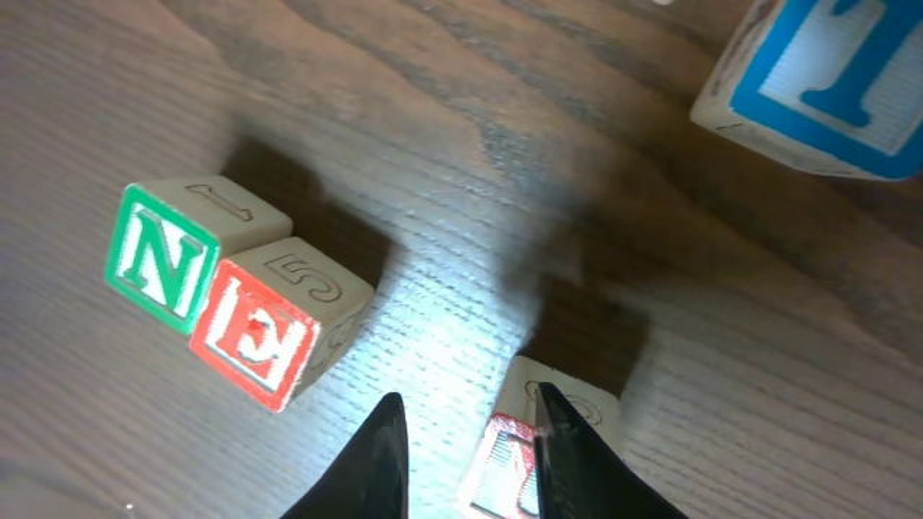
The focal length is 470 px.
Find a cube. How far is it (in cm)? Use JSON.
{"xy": [191, 221], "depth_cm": 11.1}
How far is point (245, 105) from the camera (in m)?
0.133
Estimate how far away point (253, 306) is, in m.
0.111
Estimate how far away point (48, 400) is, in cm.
18.5
